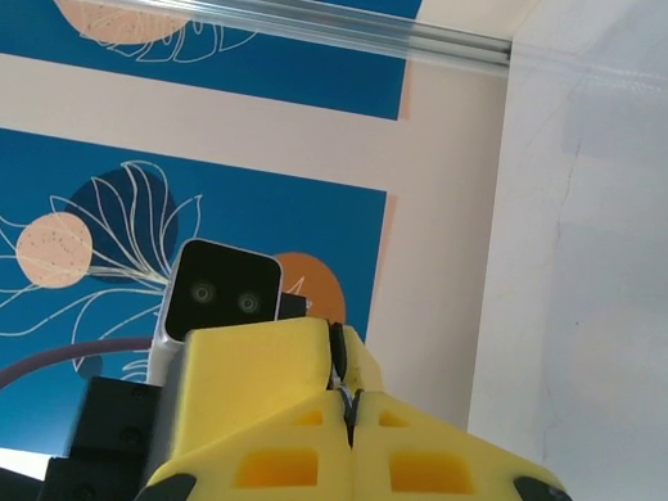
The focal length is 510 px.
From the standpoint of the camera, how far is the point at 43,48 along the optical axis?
72.0 centimetres

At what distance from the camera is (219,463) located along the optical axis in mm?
67

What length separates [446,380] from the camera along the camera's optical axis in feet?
2.234

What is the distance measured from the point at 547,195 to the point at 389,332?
0.971 ft

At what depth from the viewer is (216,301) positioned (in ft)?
0.641

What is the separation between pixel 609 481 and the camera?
0.318 meters

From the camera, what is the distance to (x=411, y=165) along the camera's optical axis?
2.377ft

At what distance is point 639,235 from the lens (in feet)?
1.076

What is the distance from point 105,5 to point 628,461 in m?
0.826

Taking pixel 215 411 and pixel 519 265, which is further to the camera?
pixel 519 265

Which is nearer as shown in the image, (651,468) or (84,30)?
(651,468)

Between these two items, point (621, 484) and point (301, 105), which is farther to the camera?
point (301, 105)

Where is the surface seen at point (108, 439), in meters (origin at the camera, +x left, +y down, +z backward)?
(0.067, 0.056, -0.151)

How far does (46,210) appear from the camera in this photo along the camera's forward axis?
69.2 cm

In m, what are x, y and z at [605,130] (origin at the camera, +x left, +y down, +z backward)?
(-0.216, -0.096, -0.391)

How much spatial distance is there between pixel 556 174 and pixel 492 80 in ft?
1.108

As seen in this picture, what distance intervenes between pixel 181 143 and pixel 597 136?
0.534m

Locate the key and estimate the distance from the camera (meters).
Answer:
(347, 397), 0.088 meters
